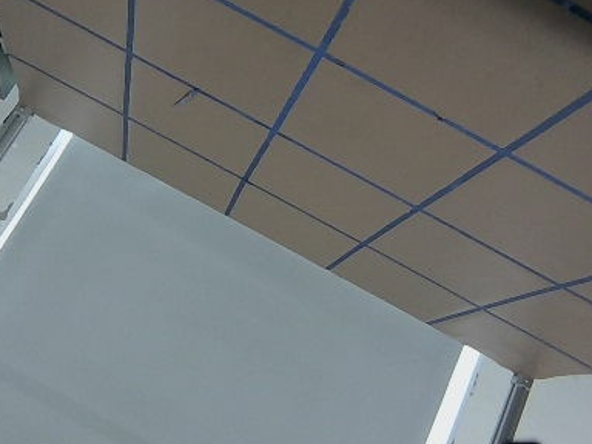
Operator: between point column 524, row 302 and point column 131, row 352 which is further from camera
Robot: point column 131, row 352
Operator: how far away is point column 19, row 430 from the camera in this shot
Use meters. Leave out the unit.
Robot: 2.29
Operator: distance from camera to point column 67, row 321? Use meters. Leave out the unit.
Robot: 2.39
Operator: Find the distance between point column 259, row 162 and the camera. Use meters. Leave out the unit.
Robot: 1.16
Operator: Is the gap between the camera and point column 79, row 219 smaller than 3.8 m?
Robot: Yes
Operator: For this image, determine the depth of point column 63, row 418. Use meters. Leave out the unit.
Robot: 2.32
